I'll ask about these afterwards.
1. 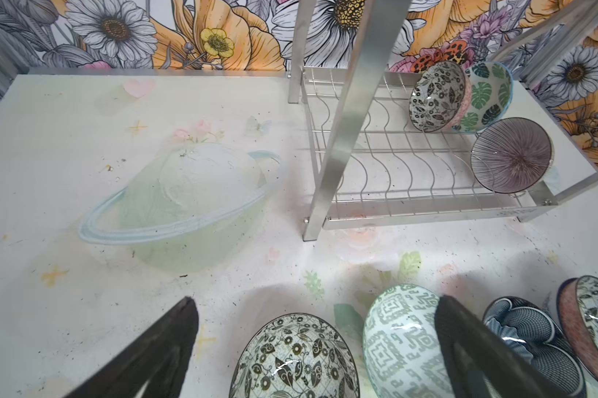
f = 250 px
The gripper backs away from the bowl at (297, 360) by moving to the right.
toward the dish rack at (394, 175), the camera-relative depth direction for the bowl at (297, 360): farther
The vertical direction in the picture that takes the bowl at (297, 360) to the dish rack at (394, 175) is up.
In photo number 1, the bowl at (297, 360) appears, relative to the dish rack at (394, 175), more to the left.
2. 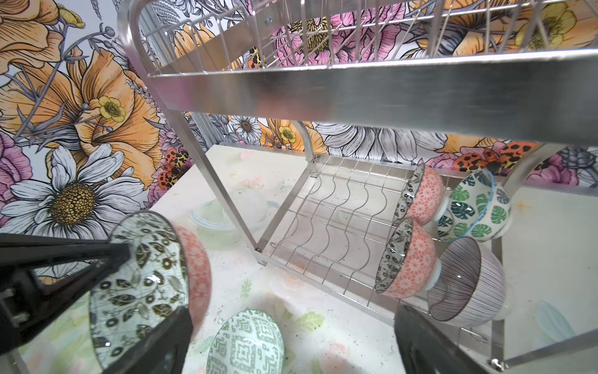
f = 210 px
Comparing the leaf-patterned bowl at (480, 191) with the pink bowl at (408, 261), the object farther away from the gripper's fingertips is the leaf-patterned bowl.
